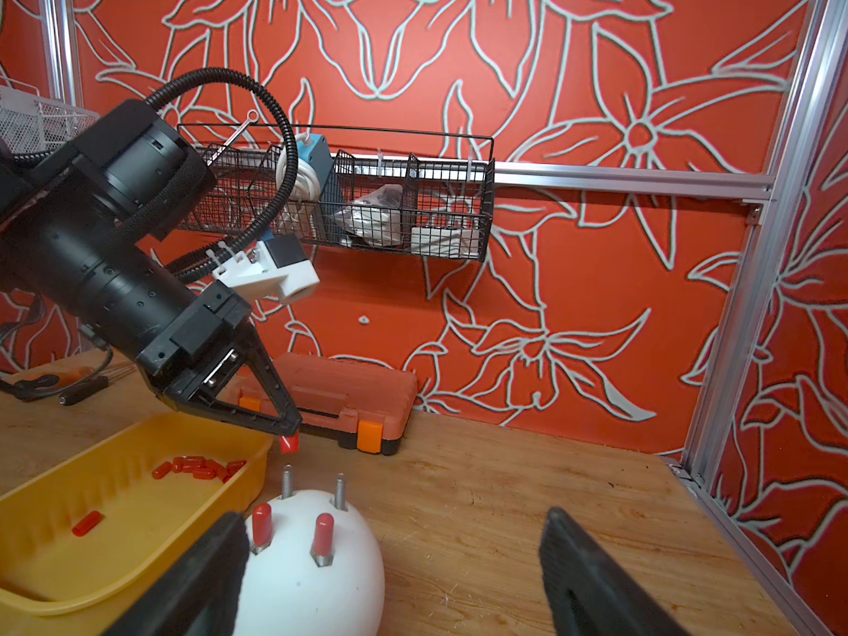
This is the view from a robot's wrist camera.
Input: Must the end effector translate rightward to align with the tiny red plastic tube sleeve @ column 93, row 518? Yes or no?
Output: no
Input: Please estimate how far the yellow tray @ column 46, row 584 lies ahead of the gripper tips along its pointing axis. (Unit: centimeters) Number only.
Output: 11.9
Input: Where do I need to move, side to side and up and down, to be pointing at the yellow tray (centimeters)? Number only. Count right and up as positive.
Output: [-29.5, -23.7]
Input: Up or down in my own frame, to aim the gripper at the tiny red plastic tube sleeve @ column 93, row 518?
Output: down
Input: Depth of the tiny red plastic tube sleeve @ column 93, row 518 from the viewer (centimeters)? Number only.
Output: 37.4
